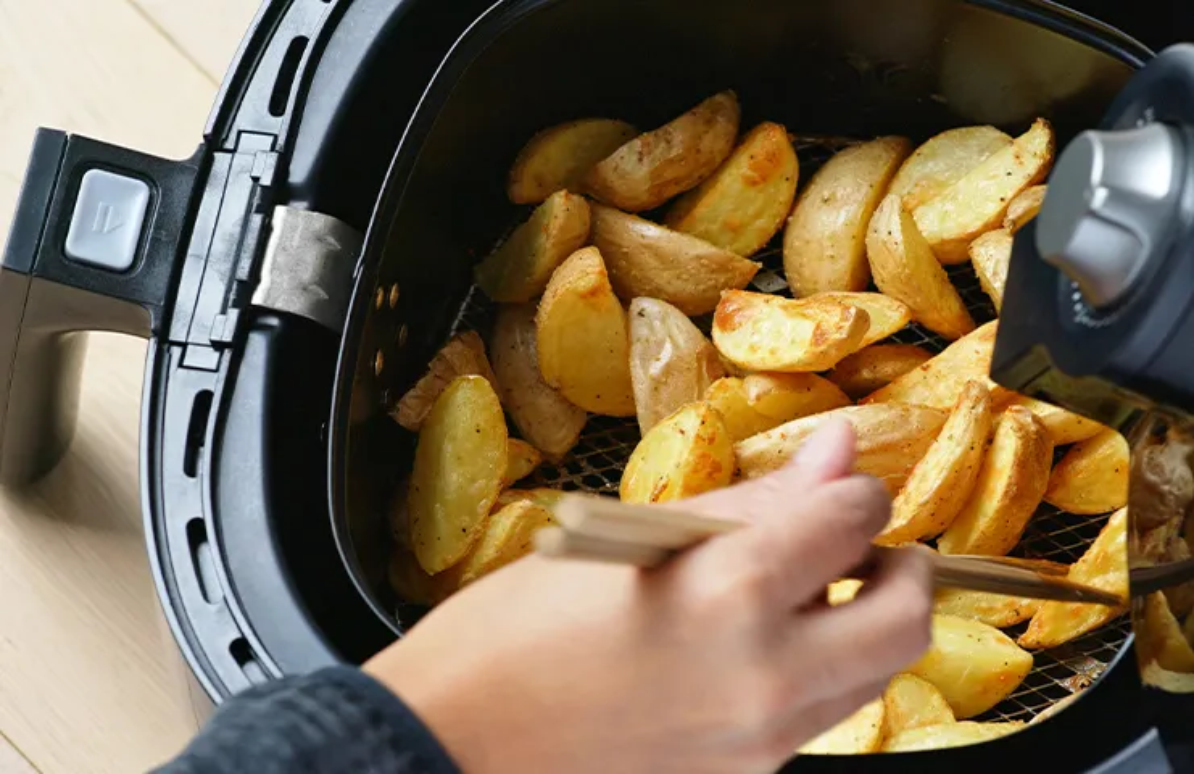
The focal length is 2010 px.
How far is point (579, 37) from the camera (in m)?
0.623
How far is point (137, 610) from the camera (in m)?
0.677
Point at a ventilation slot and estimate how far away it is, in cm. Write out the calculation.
Pixel: (287, 78)
Edges: (274, 116), (300, 36)
Apparent size = sqrt((300 - 274)^2 + (116 - 36)^2) = 84 px
Physical size ≈ 2.5 cm
Depth = focal length * physical size / apparent size = 2010 * 2.5 / 84 = 59.8 cm
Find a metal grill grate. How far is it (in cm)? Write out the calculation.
Pixel: (1038, 536)
Edges: (472, 289), (1130, 632)
Apparent size = sqrt((1130 - 472)^2 + (632 - 289)^2) = 742 px
Physical size ≈ 22.3 cm
Depth = focal length * physical size / apparent size = 2010 * 22.3 / 742 = 60.4 cm
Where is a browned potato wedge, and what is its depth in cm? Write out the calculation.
Pixel: (874, 441)
Edges: (735, 452), (940, 429)
Apparent size = sqrt((940 - 735)^2 + (452 - 429)^2) = 206 px
Physical size ≈ 5.9 cm
Depth = focal length * physical size / apparent size = 2010 * 5.9 / 206 = 57.6 cm
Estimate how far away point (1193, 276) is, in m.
0.428
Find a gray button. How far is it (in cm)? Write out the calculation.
Pixel: (107, 220)
Edges: (95, 265), (120, 174)
Apparent size = sqrt((120 - 95)^2 + (265 - 174)^2) = 94 px
Physical size ≈ 2.6 cm
Depth = focal length * physical size / apparent size = 2010 * 2.6 / 94 = 55.6 cm
